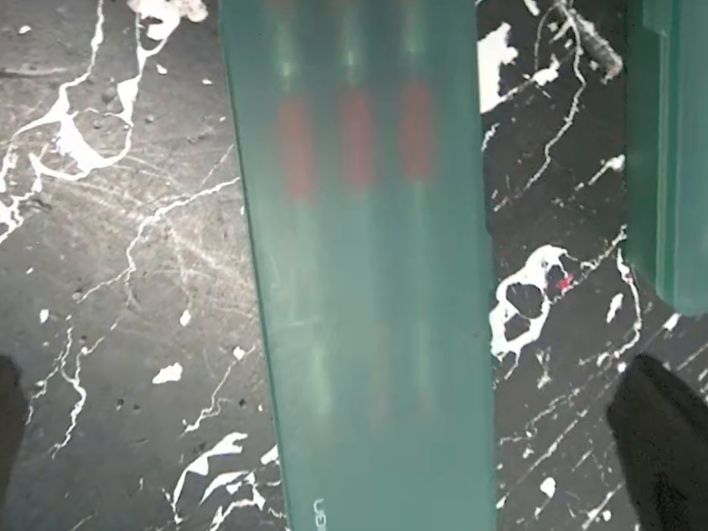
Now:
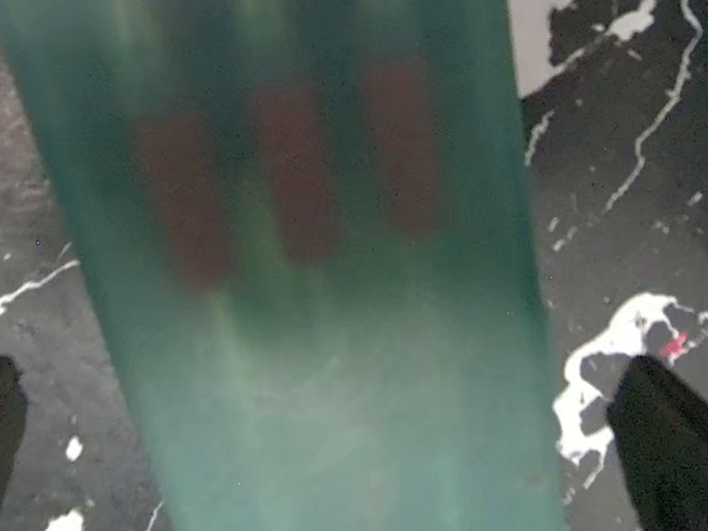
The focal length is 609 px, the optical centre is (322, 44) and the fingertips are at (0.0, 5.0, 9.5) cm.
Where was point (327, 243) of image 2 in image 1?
[376, 173]
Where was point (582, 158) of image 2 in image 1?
[513, 154]
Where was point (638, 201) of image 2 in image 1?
[545, 184]
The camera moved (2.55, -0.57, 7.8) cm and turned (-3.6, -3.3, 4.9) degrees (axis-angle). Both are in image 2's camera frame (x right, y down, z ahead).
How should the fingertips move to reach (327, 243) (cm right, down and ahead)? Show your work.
Match in image 1: (376, 173)
Lens distortion: small
Without the rotation = (376, 173) rotated by (3.6, 3.3, -4.9) degrees = (420, 128)
Parallax in y = 128 − 243 = -115 px
Pixels from centre = 128 − 44 = 84 px
Depth = (focal length × move down − pixels from centre × move ahead) ÷ parallax = (609 × (-0.57) − 84 × 7.8) ÷ (-115) = (-347.13 − 655.2) ÷ (-115) = -1002.33 ÷ (-115) = 8.7 cm
Right of the camera = (x − centre x) × depth ÷ focal length = (327 − 322) × 8.7 ÷ 609 = 0.1 cm
Down from the camera = (y − centre y) × depth ÷ focal length = (243 − 44) × 8.7 ÷ 609 = 2.8 cm
Offset = (right, down, depth) − fingertips = (0.1, 2.8, 8.7) − (0.0, 5.0, 9.5) = (0.1, -2.2, -0.8) cm
Between the fingers? no
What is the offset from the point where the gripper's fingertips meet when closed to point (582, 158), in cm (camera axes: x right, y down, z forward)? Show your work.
Match in image 1: (513, 154)
Lens distortion: small
Without the rotation = (513, 154) rotated by (3.6, 3.3, -4.9) degrees = (558, 98)
Parallax in y = 98 − 158 = -60 px
Pixels from centre = 98 − 44 = 54 px
Depth = (focal length × move down − pixels from centre × move ahead) ÷ parallax = (609 × (-0.57) − 54 × 7.8) ÷ (-60) = (-347.13 − 421.2) ÷ (-60) = -768.33 ÷ (-60) = 12.8 cm
Right of the camera ≈ 5.5 cm
Down from the camera ≈ 2.2 cm
Offset = (right, down, depth) − fingertips = (5.5, 2.2, 12.8) − (0.0, 5.0, 9.5) = (5.5, -2.8, 3.3) cm
Between the fingers? no
